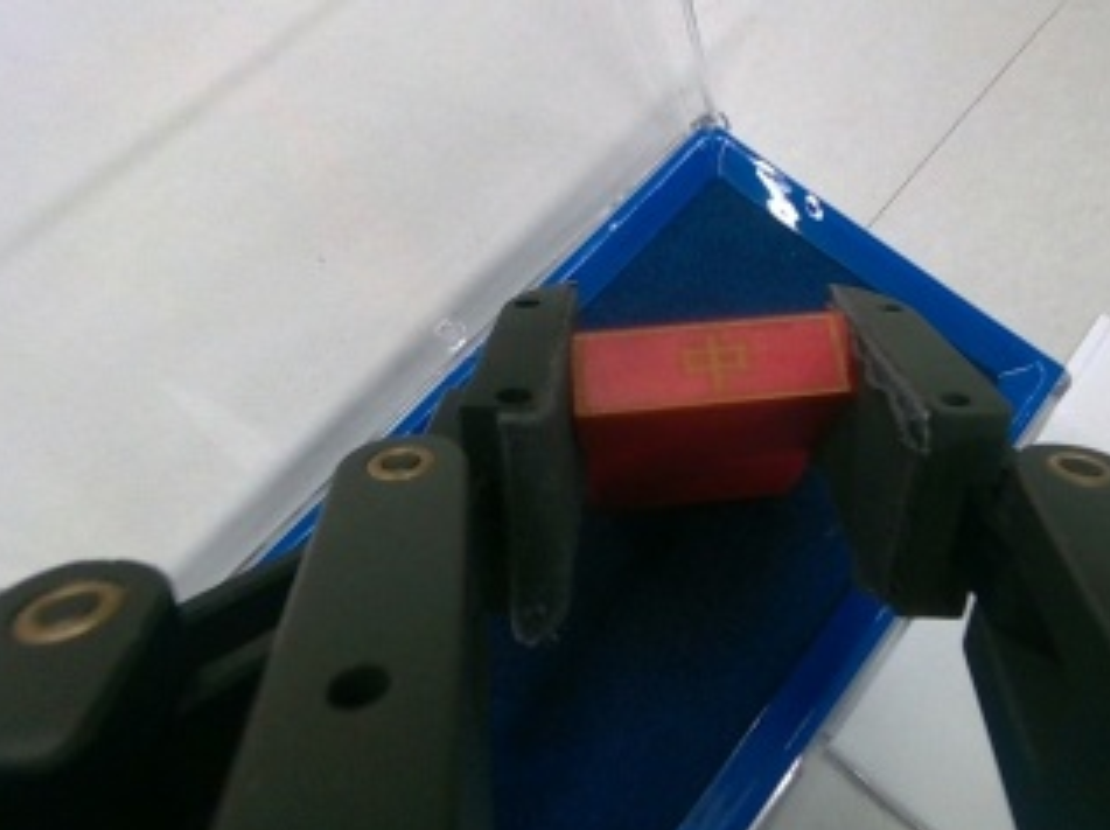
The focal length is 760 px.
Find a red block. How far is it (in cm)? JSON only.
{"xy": [712, 397], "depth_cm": 9.4}
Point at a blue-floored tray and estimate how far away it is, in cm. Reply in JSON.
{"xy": [660, 712], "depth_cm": 11.5}
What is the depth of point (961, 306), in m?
0.141
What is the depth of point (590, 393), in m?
0.094
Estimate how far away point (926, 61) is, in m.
0.182
